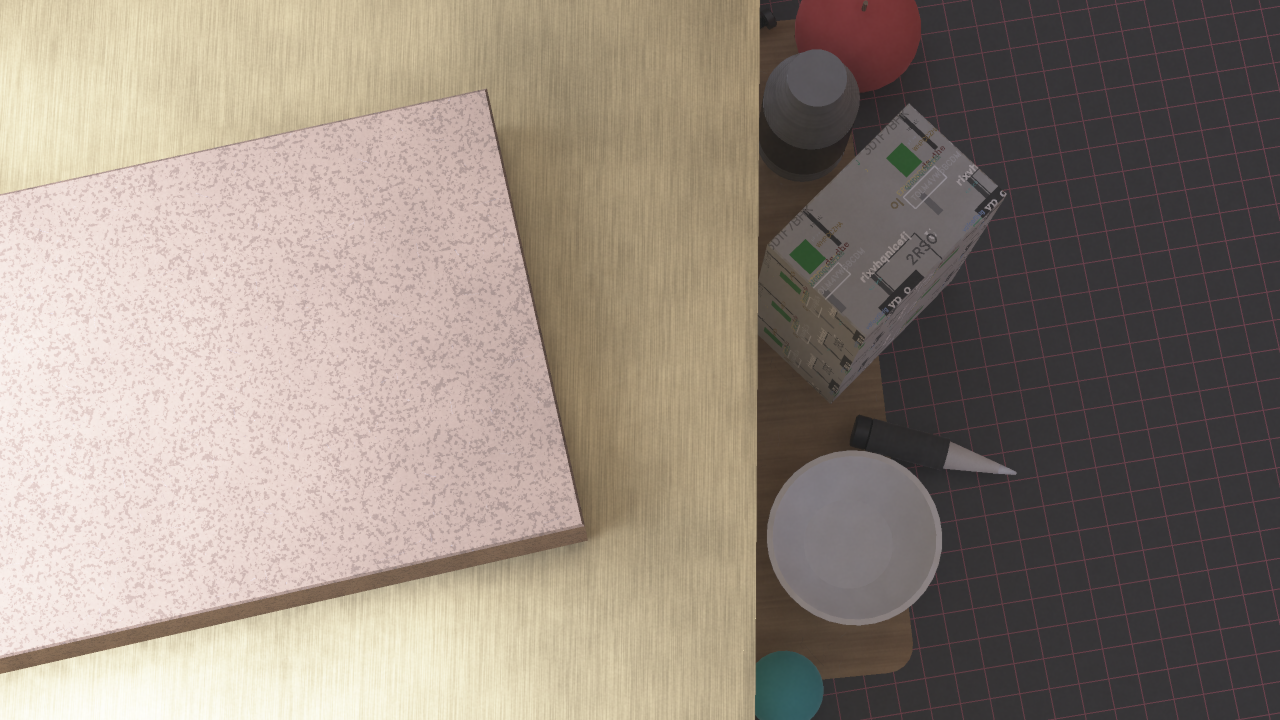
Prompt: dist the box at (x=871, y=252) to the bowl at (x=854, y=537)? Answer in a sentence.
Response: I'd say 20.9 cm.

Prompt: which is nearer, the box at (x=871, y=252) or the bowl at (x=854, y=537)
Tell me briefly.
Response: Going with the box.

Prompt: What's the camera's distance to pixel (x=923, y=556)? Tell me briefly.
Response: Roughly 112.5 cm from the viewpoint.

